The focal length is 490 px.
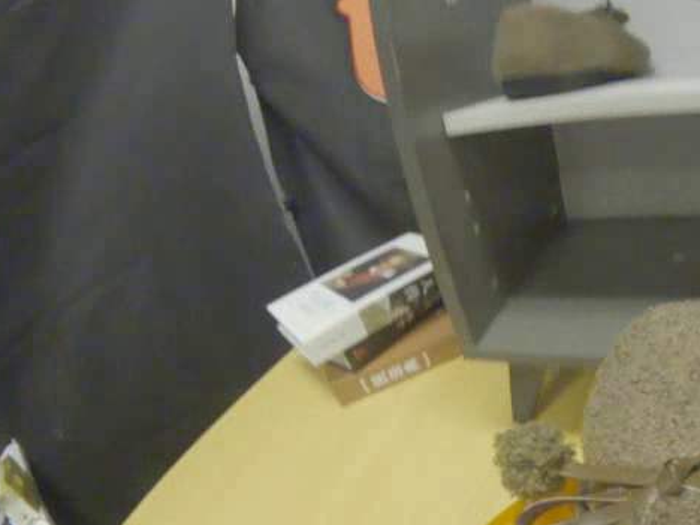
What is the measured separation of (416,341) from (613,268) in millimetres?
265

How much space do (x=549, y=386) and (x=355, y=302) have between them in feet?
0.805

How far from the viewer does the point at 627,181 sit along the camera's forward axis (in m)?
0.472

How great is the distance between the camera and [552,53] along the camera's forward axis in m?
0.296

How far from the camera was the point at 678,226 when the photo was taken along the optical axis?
42.5 cm

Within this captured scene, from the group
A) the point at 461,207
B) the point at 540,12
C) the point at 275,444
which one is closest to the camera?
the point at 540,12

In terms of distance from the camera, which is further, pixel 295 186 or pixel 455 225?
pixel 295 186

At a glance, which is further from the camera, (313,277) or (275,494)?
(313,277)

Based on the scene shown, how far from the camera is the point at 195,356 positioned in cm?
100.5

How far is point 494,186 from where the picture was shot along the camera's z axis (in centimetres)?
41.0

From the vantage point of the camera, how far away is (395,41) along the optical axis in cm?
31.1

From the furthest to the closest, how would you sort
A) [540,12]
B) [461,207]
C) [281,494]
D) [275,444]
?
[275,444], [281,494], [461,207], [540,12]

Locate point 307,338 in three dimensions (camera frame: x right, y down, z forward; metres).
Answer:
(-0.051, 0.093, 0.546)

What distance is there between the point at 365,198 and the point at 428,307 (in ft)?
1.282

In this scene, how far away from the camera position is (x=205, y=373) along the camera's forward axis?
101.5cm

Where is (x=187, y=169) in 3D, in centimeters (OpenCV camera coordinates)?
(-36.2, -21.1, 97.6)

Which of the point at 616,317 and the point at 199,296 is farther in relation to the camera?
the point at 199,296

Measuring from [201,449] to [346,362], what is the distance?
0.289m

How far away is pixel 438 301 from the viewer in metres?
0.595

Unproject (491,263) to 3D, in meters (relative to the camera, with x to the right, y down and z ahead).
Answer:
(0.119, 0.001, 0.402)

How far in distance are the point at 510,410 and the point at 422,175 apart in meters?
0.299

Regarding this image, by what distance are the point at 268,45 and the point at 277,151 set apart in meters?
0.266

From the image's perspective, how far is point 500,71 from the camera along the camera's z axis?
0.323 meters
